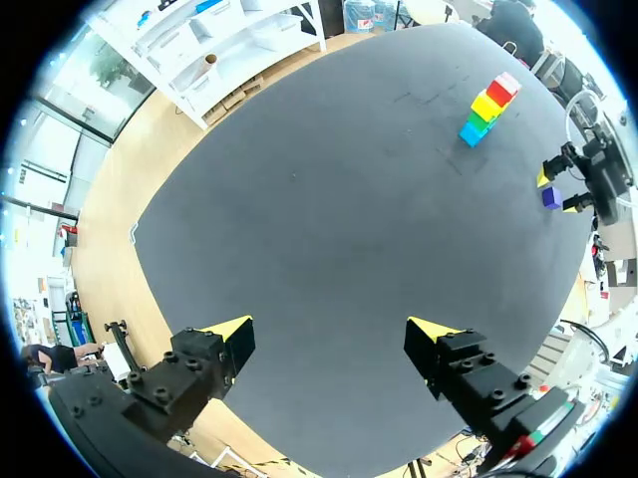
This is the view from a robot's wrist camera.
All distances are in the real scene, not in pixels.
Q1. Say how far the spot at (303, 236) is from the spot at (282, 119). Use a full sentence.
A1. In the real scene, the spot at (303, 236) and the spot at (282, 119) are separated by 18.9 cm, point to point.

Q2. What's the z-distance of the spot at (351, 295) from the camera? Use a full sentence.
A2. The z-distance from the camera to the spot at (351, 295) is 24.0 cm.

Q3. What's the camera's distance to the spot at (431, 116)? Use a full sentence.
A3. The spot at (431, 116) lies at roughly 25.3 cm from the camera.

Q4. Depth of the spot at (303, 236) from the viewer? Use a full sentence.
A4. The distance between the lens and the spot at (303, 236) is 25.4 cm.

